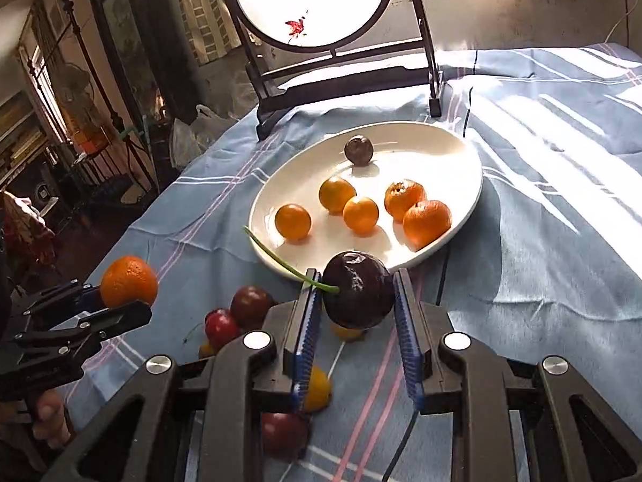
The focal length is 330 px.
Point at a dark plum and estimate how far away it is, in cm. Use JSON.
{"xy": [363, 300], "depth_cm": 11.4}
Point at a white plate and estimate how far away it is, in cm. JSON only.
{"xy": [425, 153], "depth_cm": 39.2}
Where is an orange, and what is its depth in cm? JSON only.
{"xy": [129, 279], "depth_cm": 17.4}
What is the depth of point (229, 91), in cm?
150.3
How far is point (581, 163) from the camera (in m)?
0.317
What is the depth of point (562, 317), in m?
0.185
